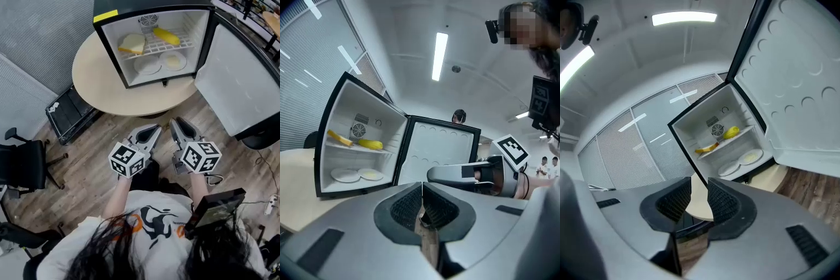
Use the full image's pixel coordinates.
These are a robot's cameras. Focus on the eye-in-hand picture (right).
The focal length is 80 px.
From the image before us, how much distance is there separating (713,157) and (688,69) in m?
2.293

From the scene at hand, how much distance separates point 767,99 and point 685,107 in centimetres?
153.3

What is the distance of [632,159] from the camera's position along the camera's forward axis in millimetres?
1252

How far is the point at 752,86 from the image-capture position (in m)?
0.230

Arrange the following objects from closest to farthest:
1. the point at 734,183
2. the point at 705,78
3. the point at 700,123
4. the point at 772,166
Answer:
the point at 734,183
the point at 772,166
the point at 700,123
the point at 705,78

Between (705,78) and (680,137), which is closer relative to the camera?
(680,137)

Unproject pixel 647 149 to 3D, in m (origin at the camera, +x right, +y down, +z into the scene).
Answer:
(-0.944, 0.186, 1.326)

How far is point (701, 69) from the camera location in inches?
70.89

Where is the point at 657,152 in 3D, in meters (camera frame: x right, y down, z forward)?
(-0.747, 0.221, 1.355)

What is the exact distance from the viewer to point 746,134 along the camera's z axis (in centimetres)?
51.1

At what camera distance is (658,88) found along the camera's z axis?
1.538 metres

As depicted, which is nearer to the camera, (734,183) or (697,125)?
(734,183)

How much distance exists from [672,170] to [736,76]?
1.476 m

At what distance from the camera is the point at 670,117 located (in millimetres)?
1489

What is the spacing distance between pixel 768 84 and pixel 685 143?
0.437 metres

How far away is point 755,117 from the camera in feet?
1.052

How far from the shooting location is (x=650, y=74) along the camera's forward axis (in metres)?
1.537

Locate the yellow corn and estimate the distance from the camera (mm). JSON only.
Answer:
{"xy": [731, 131], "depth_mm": 422}
